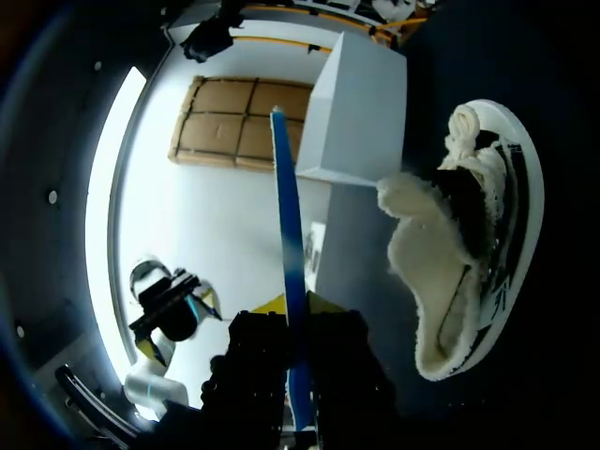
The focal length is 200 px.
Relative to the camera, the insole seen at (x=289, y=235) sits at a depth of 0.083 metres.
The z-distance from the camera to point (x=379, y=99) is 0.274 metres.
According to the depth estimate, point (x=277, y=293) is 1.592 metres from the camera.
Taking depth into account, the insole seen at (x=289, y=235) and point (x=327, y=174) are 0.313 metres apart.
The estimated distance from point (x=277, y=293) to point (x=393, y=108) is 1.578 metres.
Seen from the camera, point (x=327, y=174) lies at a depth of 0.375 metres.
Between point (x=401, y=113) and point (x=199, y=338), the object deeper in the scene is point (x=199, y=338).
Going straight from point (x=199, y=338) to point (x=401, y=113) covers 2.040 metres.
